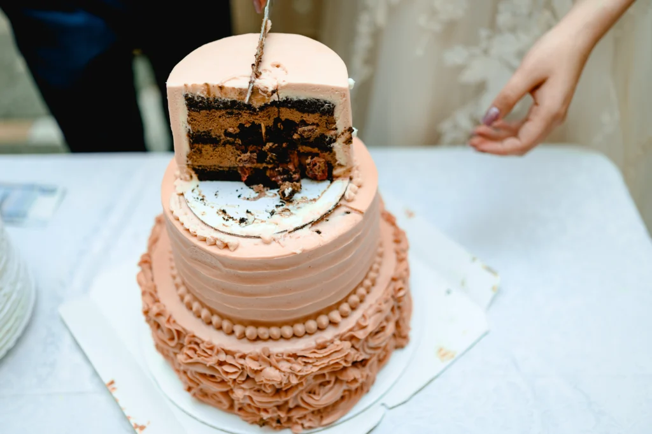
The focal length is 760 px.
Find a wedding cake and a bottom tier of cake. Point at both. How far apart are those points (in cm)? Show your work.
Wedding cake: pixel (272, 239), depth ≈ 66.2 cm
Bottom tier of cake: pixel (281, 364), depth ≈ 68.7 cm
Offset across the image ≈ 11.4 cm
Depth offset = 68.7 − 66.2 = 2.5 cm
Straight-line distance = √(offset across the image² + depth offset²) = √(11.4² + 2.5²) = 11.7 cm
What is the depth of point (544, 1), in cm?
91.3
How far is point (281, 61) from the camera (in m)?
0.681
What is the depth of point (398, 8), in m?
0.935
